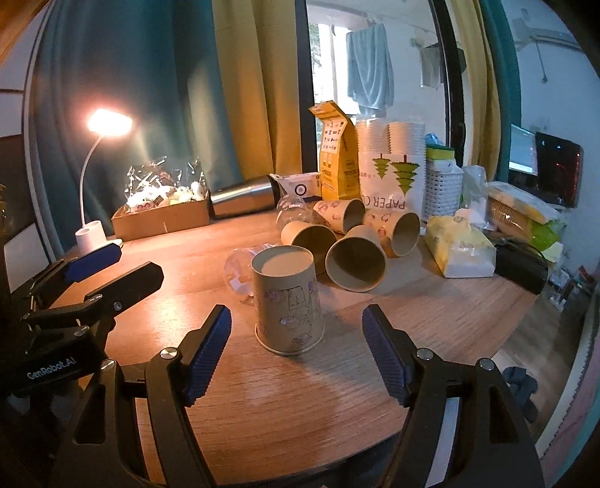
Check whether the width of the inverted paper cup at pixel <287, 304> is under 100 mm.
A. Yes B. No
A. Yes
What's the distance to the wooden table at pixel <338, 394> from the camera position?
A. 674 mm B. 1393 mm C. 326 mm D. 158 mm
D. 158 mm
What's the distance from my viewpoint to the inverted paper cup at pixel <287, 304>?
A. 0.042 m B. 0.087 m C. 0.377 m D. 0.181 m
D. 0.181 m
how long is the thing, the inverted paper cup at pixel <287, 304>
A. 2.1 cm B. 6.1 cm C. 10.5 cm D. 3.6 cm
C. 10.5 cm
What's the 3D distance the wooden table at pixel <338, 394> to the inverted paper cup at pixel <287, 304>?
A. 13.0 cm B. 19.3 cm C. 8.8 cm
C. 8.8 cm
